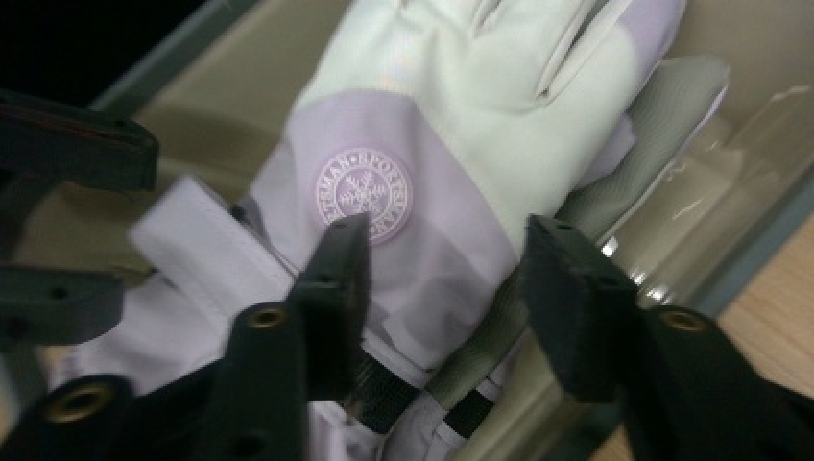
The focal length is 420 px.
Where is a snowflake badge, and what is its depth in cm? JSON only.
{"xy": [363, 181], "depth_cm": 12.7}
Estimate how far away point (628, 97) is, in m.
0.128
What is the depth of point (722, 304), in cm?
8.8
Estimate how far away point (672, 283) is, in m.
0.171
